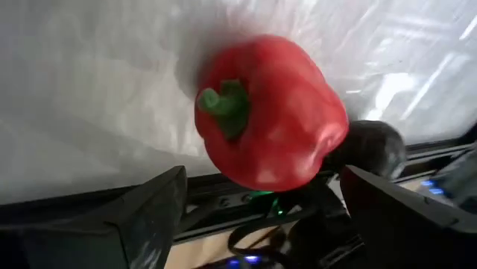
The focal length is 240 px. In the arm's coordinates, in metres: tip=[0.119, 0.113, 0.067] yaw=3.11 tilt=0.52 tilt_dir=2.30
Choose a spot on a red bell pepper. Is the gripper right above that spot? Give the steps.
Red bell pepper: pixel (269, 112)
Where the gripper would land: (246, 144)
Offset right in the picture: about 0.011 m
Offset up in the picture: about 0.017 m
Picture right, in the arm's axes = (cos(yaw), sin(yaw)) = (cos(3.11), sin(3.11)) = (-1.000, 0.032)
Picture up, in the arm's axes = (-sin(yaw), cos(yaw)) = (-0.032, -1.000)
Move = offset right * picture right + offset up * picture up = 0.011 * (-1.000, 0.032) + 0.017 * (-0.032, -1.000) = (-0.012, -0.017) m
New position = tip + move = (0.119, 0.113) + (-0.012, -0.017) = (0.107, 0.096) m
Distance to move = sqrt((-0.012)^2 + (-0.017)^2) = 0.021 m
Lined up (within 0.02 m)? 0.021 >= 0.02, so no
